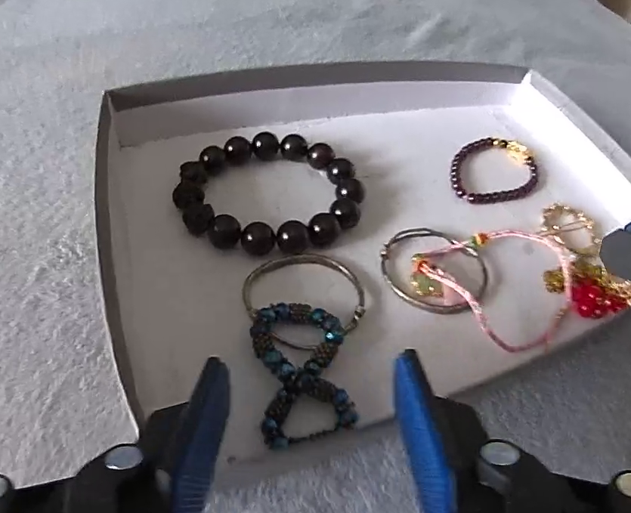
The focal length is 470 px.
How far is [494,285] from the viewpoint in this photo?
8.13 inches

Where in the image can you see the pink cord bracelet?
(511, 340)

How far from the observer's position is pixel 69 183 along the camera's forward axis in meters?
0.212

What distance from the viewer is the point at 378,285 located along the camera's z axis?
0.197 m

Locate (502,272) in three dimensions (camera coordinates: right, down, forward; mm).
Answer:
(90, 8, 212)

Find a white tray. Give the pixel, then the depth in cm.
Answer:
(110, 223), 16.9 cm

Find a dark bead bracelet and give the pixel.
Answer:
[255,239]

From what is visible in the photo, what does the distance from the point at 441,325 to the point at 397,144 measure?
12.2 cm

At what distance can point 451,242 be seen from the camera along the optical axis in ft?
0.721

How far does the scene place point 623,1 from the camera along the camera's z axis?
46.10 inches

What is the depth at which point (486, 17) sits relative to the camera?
50.0cm

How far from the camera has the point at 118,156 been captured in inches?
8.75

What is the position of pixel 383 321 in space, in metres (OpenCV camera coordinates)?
(0.027, 0.026, 0.186)

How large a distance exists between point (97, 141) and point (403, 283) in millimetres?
147

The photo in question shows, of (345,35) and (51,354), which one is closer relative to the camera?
(51,354)

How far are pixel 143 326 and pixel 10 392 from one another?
2.32 inches

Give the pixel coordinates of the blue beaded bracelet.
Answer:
(303, 374)

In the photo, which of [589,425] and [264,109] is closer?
[589,425]

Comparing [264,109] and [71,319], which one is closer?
[71,319]

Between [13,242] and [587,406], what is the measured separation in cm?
26.7

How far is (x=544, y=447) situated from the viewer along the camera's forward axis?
156 mm
